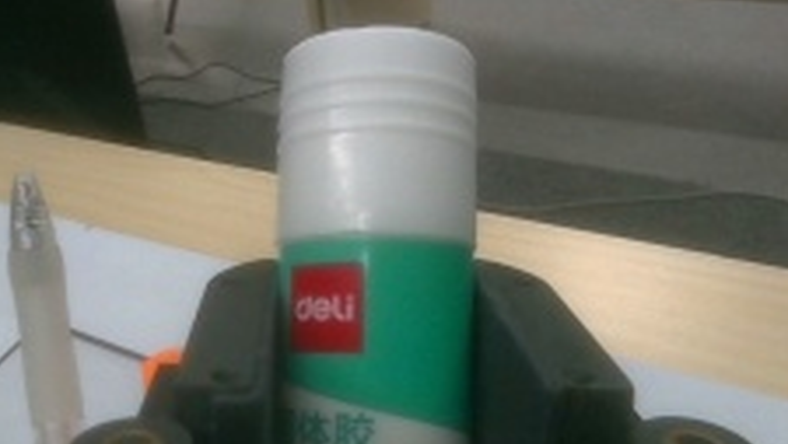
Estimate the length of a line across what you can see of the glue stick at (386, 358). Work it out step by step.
Actual size ≈ 2.1 cm
Edges: (288, 357), (467, 360)
Size in the image = √((467 − 288)² + (360 − 357)²) = 179 px
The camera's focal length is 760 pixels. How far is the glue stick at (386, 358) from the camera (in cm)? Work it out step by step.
Distance from the camera = focal length × actual size / size in the image = 760 × 2.1 / 179 = 8.9 cm
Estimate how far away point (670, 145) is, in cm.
160.7
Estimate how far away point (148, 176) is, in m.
0.451
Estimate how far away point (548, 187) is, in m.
1.537
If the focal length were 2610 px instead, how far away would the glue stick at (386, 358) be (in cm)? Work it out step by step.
Distance from the camera = focal length × actual size / size in the image = 2610 × 2.1 / 179 = 30.6 cm
